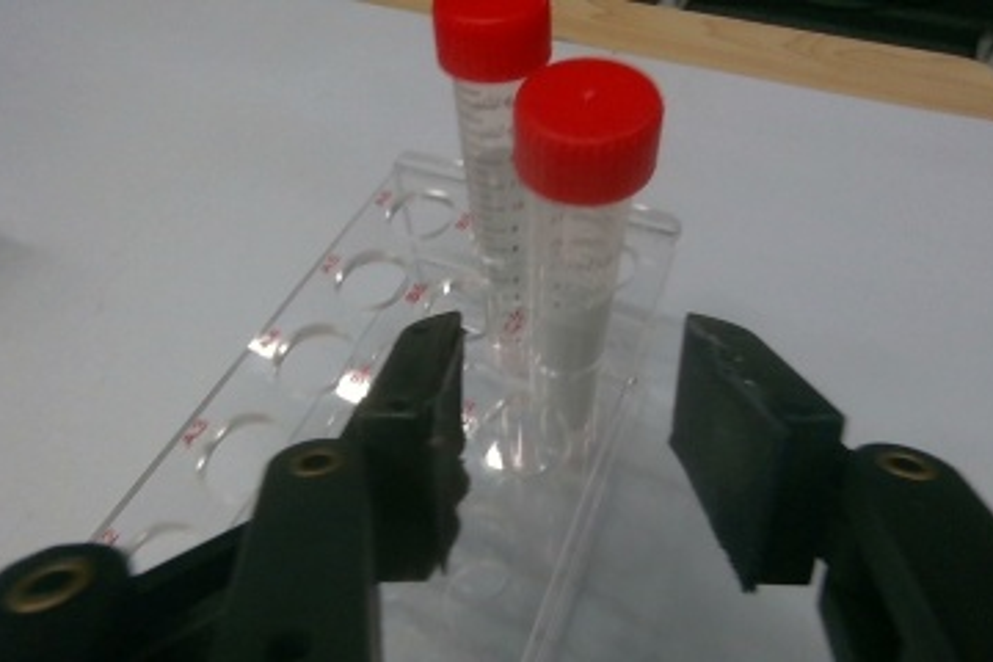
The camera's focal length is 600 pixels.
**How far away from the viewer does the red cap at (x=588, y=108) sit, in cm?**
~7.9 centimeters.

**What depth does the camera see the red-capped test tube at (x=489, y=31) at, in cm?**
~9.8 centimeters.

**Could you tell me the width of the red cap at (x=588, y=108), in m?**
~0.019 meters.

